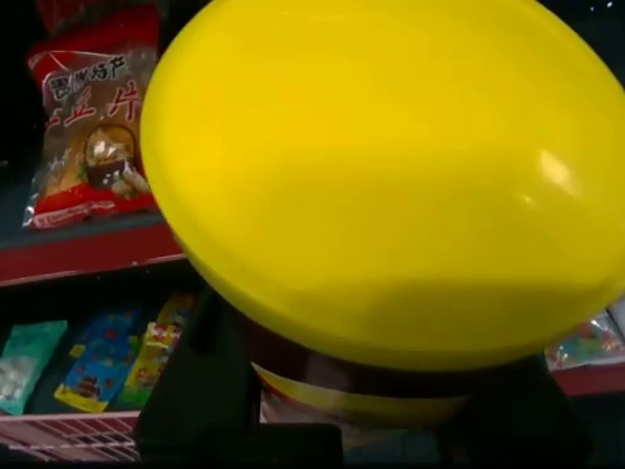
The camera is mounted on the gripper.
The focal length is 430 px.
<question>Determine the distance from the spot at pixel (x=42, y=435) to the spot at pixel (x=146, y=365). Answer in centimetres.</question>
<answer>21.7 centimetres</answer>
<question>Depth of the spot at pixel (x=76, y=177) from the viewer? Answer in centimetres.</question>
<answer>46.5 centimetres</answer>
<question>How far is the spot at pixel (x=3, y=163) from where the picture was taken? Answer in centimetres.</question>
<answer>63.0 centimetres</answer>
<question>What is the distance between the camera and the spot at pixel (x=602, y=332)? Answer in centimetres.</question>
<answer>66.2 centimetres</answer>
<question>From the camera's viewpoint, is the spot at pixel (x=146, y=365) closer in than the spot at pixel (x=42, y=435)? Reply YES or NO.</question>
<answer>NO</answer>
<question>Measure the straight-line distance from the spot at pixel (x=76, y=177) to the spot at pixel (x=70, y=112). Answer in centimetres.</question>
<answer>8.3 centimetres</answer>
